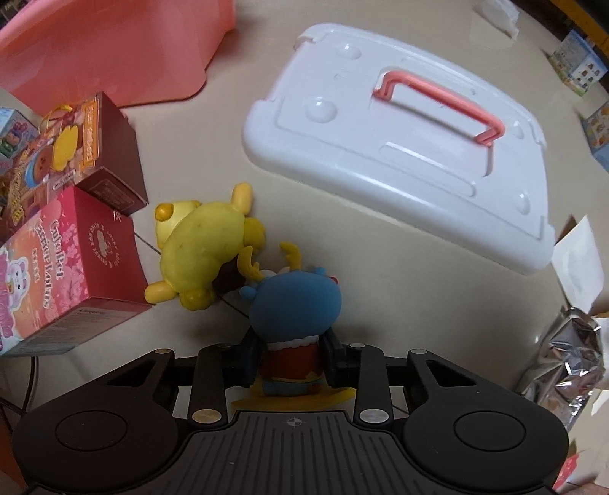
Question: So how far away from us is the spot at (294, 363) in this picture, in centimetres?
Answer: approximately 11.1 cm

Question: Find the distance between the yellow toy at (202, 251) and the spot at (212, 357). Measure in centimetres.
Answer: approximately 6.9 cm

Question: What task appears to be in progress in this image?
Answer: The gripper appears to be grasping or placing a small toy figure on the table.

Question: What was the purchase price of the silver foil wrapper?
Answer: The photo cannot show that.

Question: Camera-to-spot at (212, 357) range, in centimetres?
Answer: approximately 8.8 cm

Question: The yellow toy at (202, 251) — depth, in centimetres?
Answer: approximately 14.2 cm

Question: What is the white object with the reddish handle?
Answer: It is a white plastic storage box lid with a carrying handle.

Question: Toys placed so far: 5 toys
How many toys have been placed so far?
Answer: 5 toys

